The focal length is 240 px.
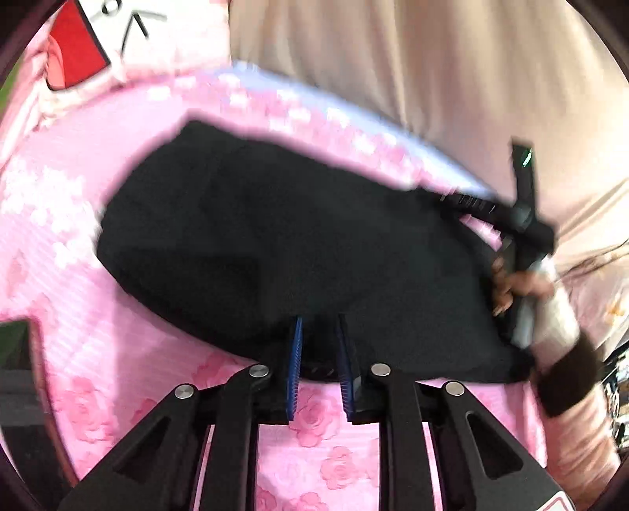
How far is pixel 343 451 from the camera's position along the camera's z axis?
120 millimetres

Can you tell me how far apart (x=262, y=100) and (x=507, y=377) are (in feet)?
1.621

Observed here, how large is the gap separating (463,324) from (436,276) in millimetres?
51

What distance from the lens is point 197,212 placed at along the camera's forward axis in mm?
130

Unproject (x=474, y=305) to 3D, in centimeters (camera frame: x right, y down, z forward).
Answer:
(15.1, 4.2, 19.4)

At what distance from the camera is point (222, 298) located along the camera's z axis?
0.394 ft

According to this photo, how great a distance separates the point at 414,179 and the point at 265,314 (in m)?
0.313

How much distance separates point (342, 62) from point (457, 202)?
1.095 ft

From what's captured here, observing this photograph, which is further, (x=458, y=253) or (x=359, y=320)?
(x=458, y=253)

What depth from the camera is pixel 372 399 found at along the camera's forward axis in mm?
66

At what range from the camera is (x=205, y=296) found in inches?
4.62

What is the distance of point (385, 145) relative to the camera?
14.09 inches

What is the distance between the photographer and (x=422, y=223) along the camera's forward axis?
0.708ft

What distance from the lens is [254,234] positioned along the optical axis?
0.140m

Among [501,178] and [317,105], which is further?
[501,178]

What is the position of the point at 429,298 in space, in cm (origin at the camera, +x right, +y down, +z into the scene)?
(8.8, 2.8, 17.3)

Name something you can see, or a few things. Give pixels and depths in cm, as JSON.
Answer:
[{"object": "black pants", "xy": [299, 244], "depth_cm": 14.8}]
